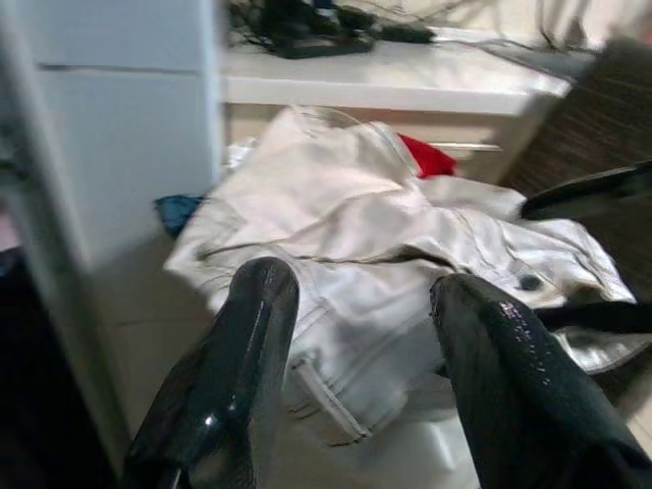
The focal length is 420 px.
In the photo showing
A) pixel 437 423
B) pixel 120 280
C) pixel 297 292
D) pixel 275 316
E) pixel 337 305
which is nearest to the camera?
pixel 275 316

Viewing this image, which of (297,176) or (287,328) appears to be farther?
(297,176)

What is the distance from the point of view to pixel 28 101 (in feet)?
0.978

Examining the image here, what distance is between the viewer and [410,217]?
35.5 centimetres

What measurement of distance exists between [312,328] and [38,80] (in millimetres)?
268

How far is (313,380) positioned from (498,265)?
19.2 cm

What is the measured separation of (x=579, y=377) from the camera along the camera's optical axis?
2.46 inches

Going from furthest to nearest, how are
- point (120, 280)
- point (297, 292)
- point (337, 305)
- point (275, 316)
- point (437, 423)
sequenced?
point (120, 280), point (437, 423), point (337, 305), point (297, 292), point (275, 316)

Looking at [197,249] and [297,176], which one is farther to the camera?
[297,176]

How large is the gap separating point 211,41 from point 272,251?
0.559 feet

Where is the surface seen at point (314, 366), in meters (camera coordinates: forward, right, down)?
(0.225, -0.008, 0.066)

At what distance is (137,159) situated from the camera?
352 mm

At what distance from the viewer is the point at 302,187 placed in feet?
1.250

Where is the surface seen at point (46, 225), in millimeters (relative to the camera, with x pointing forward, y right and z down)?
(361, -250, -18)

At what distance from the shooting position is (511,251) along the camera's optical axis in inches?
13.67

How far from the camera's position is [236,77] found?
1.740 feet

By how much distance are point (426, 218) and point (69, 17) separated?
30.4cm

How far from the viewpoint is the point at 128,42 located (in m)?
0.298

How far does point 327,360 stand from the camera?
0.751 ft

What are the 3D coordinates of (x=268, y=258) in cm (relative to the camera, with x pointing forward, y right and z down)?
(9.9, -1.5, 0.3)

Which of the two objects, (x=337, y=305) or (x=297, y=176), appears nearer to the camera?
(x=337, y=305)

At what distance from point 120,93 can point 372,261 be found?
23.5cm

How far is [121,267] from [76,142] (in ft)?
0.448
